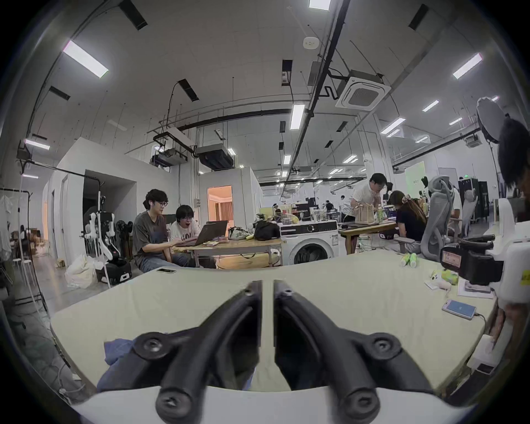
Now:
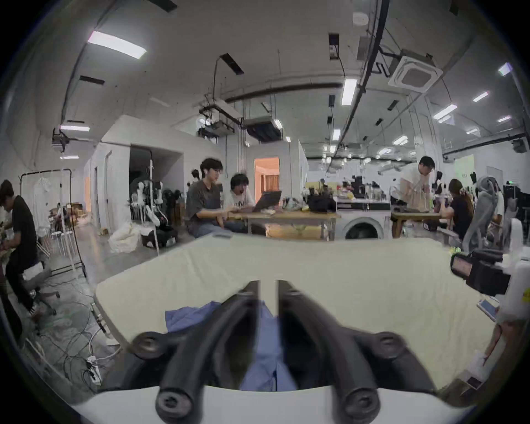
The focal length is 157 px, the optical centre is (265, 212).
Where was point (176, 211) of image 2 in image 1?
[129, 244]
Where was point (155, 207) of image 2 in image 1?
[108, 240]
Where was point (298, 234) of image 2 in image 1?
[247, 262]
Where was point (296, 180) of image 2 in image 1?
[249, 206]
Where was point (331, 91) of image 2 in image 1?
[282, 117]
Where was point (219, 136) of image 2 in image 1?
[172, 164]
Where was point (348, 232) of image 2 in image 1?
[297, 255]
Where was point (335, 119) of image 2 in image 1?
[286, 145]
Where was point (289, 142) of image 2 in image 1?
[241, 170]
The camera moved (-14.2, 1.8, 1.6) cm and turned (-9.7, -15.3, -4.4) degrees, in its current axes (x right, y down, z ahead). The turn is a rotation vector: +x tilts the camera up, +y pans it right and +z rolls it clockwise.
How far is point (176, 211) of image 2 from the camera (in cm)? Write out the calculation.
In image 1: (129, 244)
Lens distortion: too large to triangulate
Depth ≈ 449.9 cm
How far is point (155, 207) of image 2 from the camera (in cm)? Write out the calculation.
In image 1: (108, 240)
Lens distortion: too large to triangulate
Depth ≈ 255.1 cm
